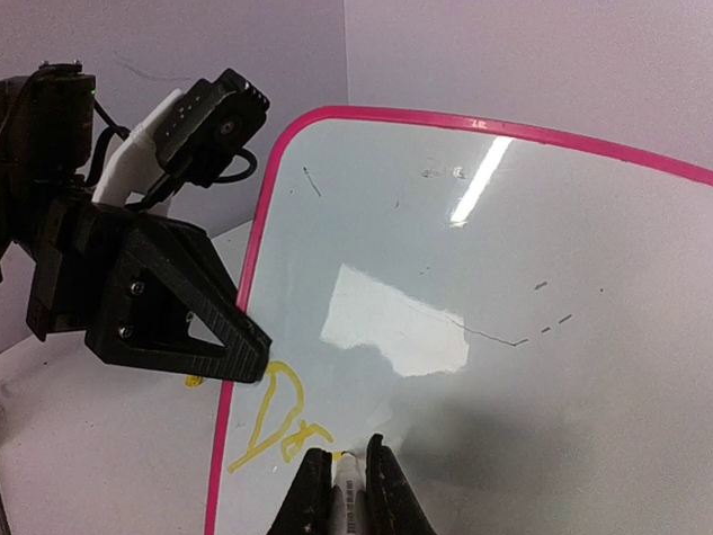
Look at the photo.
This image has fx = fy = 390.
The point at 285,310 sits 15.1cm from the camera.
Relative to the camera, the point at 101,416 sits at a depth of 32.0cm.
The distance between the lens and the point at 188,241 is 17.7cm.
